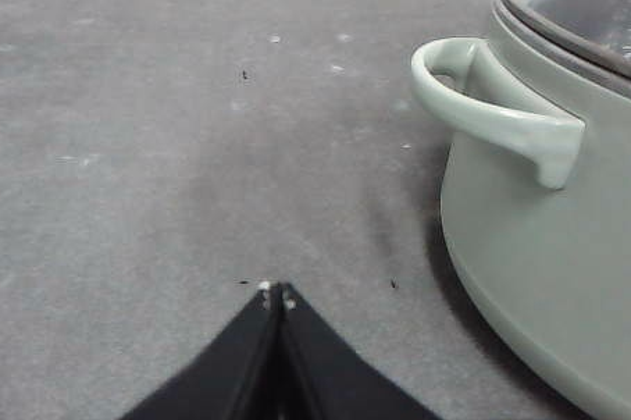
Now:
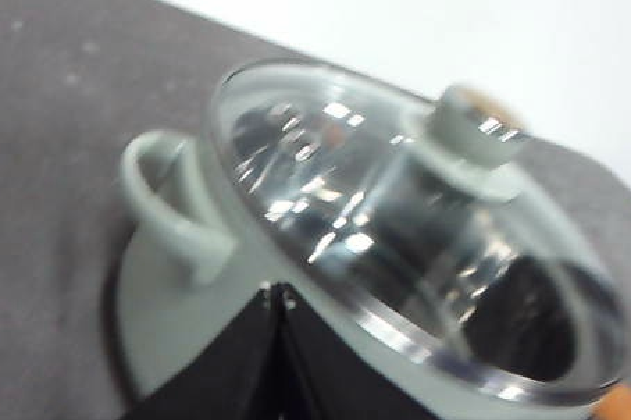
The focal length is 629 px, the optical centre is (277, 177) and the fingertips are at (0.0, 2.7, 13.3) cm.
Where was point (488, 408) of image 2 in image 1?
out of view
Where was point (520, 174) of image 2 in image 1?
out of view
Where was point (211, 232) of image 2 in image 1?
[547, 118]
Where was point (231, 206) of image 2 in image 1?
[564, 81]
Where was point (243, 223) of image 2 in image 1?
[590, 91]
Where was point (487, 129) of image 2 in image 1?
out of view
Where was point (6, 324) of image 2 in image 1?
[340, 295]
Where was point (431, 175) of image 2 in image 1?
out of view
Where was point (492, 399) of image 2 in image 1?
out of view
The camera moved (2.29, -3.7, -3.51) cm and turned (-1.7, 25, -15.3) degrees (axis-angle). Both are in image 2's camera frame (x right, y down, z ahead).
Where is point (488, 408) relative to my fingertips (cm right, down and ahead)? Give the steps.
Same point in image 1: out of view, so can't triangulate
Estimated depth ≈ 23.1 cm
Right of the camera = (x - centre x) · depth / focal length = (488 - 277) · 23.1 / 629 = 7.7 cm
Down from the camera = (y - centre y) · depth / focal length = (408 - 177) · 23.1 / 629 = 8.5 cm
Offset = (right, down, depth) - fingertips = (7.7, 8.5, 23.1) - (0.0, 2.7, 13.3) = (7.7, 5.8, 9.8) cm
If I closed now, would that point be between the fingertips? no
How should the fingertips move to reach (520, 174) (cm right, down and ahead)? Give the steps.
Same point in image 1: out of view, so can't triangulate
Estimated depth ≈ 29.7 cm
Right of the camera = (x - centre x) · depth / focal length = (520 - 277) · 29.7 / 629 = 11.5 cm
Down from the camera = (y - centre y) · depth / focal length = (174 - 177) · 29.7 / 629 = -0.1 cm
Offset = (right, down, depth) - fingertips = (11.5, -0.1, 29.7) - (0.0, 2.7, 13.3) = (11.5, -2.8, 16.4) cm
If I closed now, would that point be between the fingertips? no
